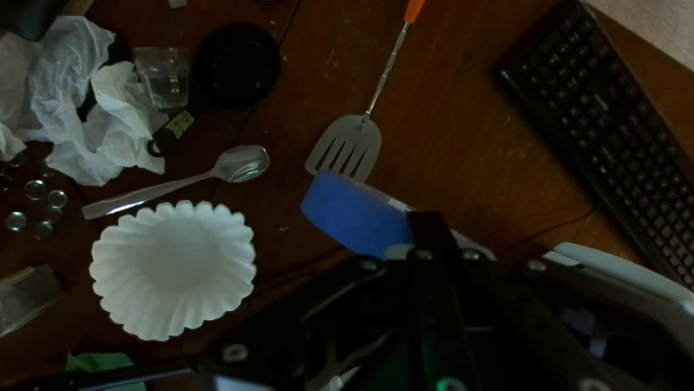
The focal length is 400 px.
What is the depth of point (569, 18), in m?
0.473
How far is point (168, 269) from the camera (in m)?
0.451
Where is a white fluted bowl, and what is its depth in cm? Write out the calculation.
Pixel: (172, 269)
Edge pixels: (153, 210), (199, 326)
Apparent size = √((199 − 153)² + (326 − 210)²) = 125 px
Physical size ≈ 12.9 cm
Distance from the camera = focal length × physical size / apparent size = 400 × 12.9 / 125 = 41.3 cm
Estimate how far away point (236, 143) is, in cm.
45.1
